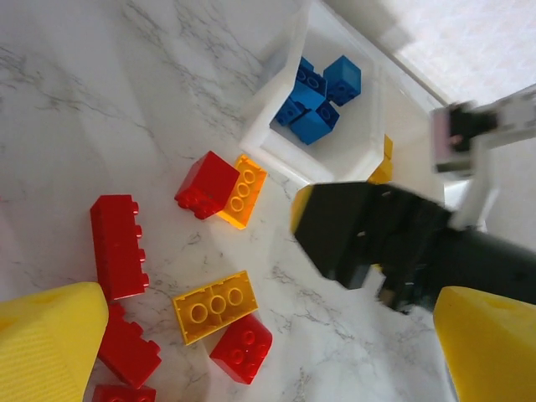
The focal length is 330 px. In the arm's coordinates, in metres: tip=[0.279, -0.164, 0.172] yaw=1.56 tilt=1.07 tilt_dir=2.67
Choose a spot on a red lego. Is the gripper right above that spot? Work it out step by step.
Red lego: at (203, 193)
Spot straight below the gripper: (128, 315)
Error right in the picture: about 0.040 m
Error up in the picture: about 0.088 m
Picture right, in the arm's axes = (cos(yaw), sin(yaw)) = (cos(1.56), sin(1.56)) = (0.011, 1.000)
Picture up, in the arm's axes = (-sin(yaw), cos(yaw)) = (-1.000, 0.011)
Move = error right * picture right + error up * picture up = 0.040 * (0.011, 1.000) + 0.088 * (-1.000, 0.011) = (-0.088, 0.041) m
Target = tip + move = (0.279, -0.164) + (-0.088, 0.041) = (0.191, -0.123) m
Length of the move = sqrt((-0.088)^2 + 0.041^2) = 0.097 m
Lined up (within 0.02 m)? 0.097 >= 0.02, so no
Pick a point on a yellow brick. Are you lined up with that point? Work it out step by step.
Yellow brick: at (207, 309)
Spot straight below the gripper: (128, 315)
Error right in the picture: about 0.058 m
Error up in the picture: about 0.007 m
Picture right, in the arm's axes = (cos(yaw), sin(yaw)) = (cos(1.56), sin(1.56)) = (0.011, 1.000)
Picture up, in the arm's axes = (-sin(yaw), cos(yaw)) = (-1.000, 0.011)
Move = error right * picture right + error up * picture up = 0.058 * (0.011, 1.000) + 0.007 * (-1.000, 0.011) = (-0.006, 0.058) m
Target = tip + move = (0.279, -0.164) + (-0.006, 0.058) = (0.273, -0.106) m
Length of the move = sqrt((-0.006)^2 + 0.058^2) = 0.058 m
Lined up (within 0.02 m)? 0.058 >= 0.02, so no
